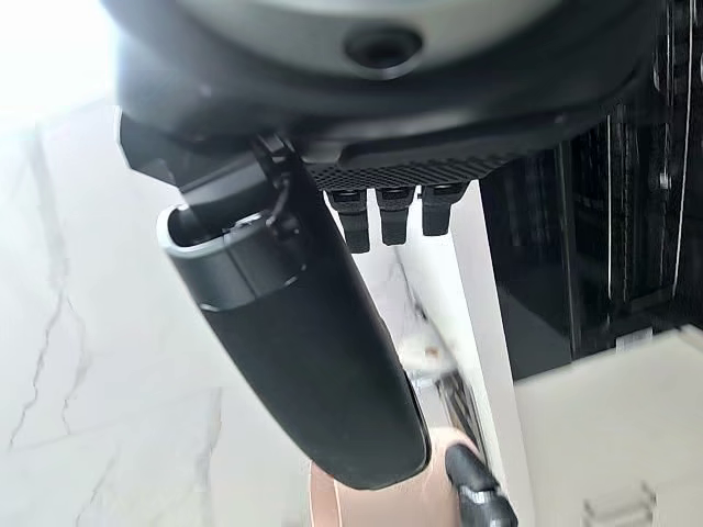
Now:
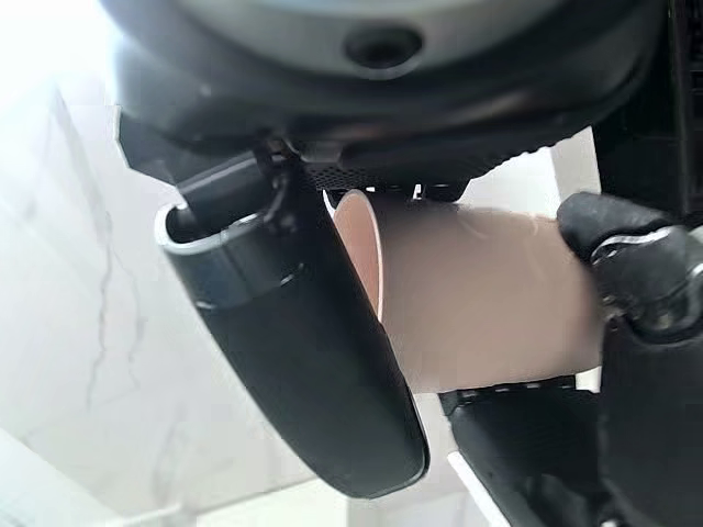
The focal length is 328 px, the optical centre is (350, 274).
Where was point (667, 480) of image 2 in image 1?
out of view
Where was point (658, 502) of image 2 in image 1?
out of view
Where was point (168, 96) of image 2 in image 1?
on the gripper
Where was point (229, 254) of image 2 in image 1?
on the gripper
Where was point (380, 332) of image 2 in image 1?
on the gripper
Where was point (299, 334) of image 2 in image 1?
on the gripper
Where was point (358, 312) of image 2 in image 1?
on the gripper
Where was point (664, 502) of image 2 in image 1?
out of view
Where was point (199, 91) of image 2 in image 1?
on the gripper
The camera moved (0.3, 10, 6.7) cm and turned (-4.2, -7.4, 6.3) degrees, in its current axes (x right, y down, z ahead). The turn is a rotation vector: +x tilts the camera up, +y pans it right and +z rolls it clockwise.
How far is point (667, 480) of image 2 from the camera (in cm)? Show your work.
Match in image 1: out of view, so can't triangulate
Estimated depth ≈ 9.1 cm
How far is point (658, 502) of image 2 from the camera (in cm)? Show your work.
Match in image 1: out of view, so can't triangulate
Estimated depth ≈ 9.2 cm
